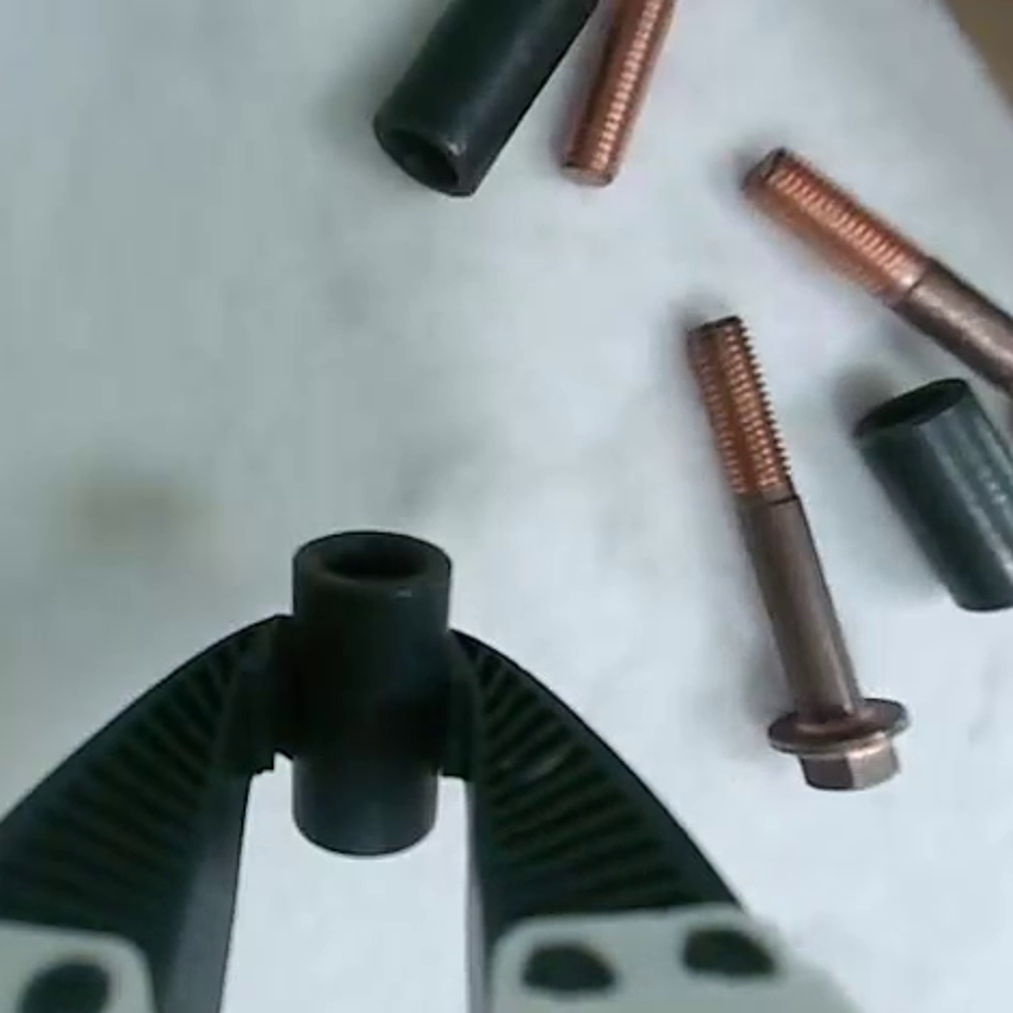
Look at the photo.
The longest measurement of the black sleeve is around 4.2 centimeters.
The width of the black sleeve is 2.2 centimeters.
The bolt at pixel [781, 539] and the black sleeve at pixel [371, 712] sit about 7.5 centimeters from each other.
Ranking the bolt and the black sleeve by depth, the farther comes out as the bolt.
